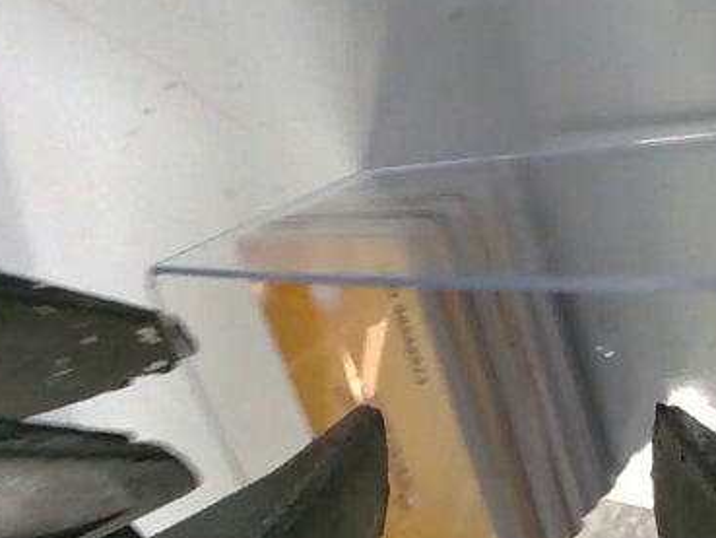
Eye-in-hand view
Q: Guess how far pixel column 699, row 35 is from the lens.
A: 14.1cm
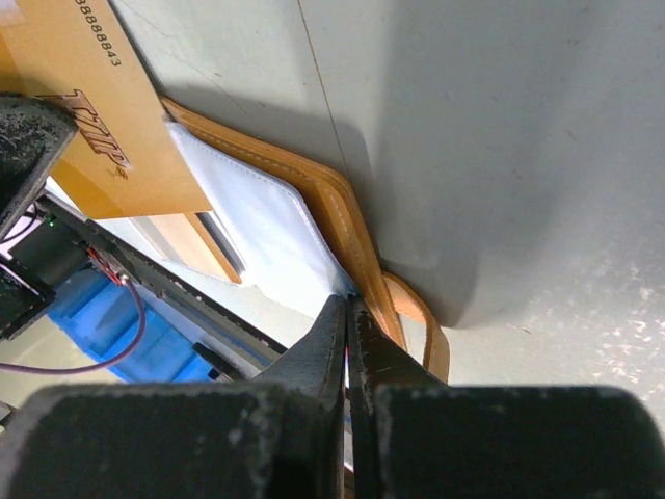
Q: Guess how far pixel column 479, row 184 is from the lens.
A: 7.9cm
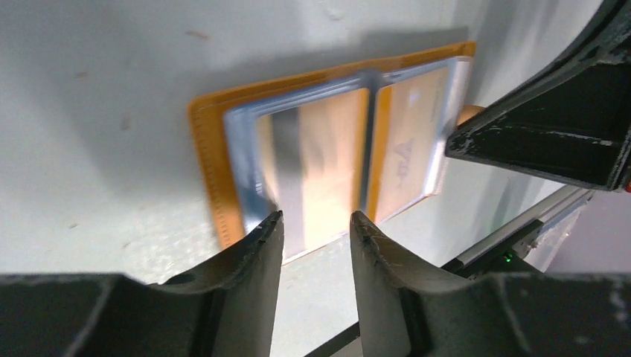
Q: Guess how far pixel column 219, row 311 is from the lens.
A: 5.7cm
